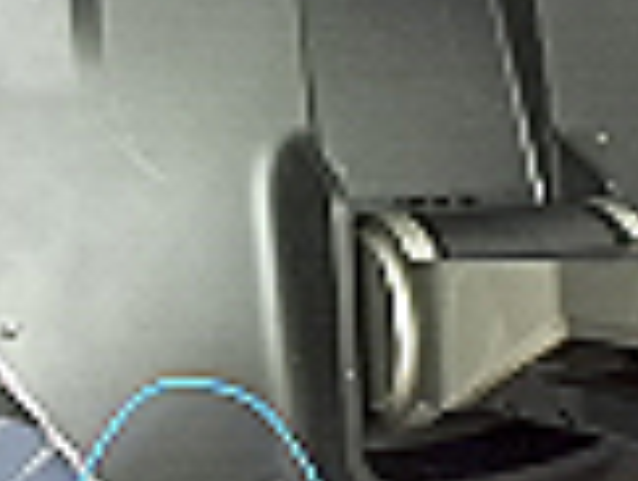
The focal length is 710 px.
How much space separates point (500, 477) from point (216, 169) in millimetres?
253

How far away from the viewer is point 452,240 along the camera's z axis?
386 mm

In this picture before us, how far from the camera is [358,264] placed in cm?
40.1

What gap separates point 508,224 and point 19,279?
0.882 ft

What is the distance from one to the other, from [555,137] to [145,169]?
0.299 metres

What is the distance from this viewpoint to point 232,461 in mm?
406

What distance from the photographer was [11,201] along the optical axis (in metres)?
0.390

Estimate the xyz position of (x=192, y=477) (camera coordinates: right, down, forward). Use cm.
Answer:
(-7.0, 13.2, 39.8)

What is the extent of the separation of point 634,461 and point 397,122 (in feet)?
0.940

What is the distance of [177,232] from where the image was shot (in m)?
0.413

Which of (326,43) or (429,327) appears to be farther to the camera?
(326,43)

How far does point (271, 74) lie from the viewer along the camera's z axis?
451 millimetres

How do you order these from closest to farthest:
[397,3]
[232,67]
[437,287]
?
[437,287]
[232,67]
[397,3]

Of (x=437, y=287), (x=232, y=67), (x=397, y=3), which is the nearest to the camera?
(x=437, y=287)

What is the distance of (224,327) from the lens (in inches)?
16.18

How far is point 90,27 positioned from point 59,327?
0.173 metres

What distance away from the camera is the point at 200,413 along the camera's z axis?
1.320ft

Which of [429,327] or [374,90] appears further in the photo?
[374,90]

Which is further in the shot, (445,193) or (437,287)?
(445,193)

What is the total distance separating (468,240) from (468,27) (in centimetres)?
24.0

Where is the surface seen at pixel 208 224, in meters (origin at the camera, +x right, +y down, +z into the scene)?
(-0.064, -0.009, 0.419)

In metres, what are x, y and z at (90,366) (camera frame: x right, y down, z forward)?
(-0.122, 0.068, 0.387)

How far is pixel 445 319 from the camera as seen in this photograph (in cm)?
35.0
